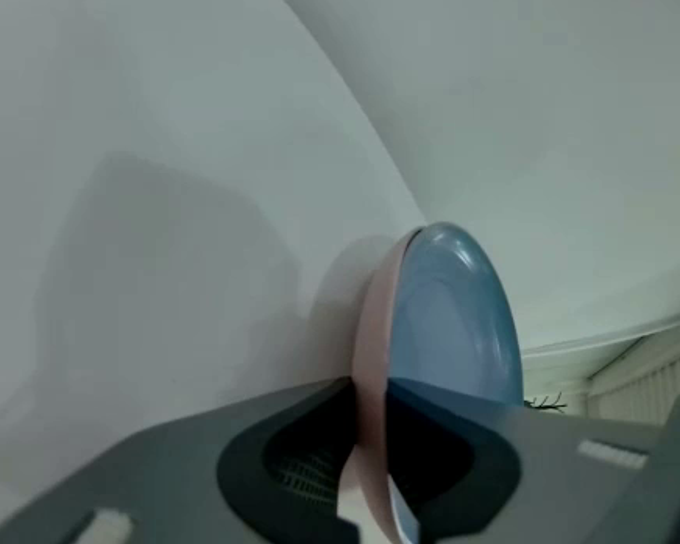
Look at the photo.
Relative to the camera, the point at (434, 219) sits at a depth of 20.8 inches.
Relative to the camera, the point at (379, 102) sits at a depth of 13.4 inches.
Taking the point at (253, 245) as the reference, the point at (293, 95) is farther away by 1.9 inches.
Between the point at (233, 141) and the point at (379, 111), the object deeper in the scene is the point at (379, 111).
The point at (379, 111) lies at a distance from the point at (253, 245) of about 14.2 inches.
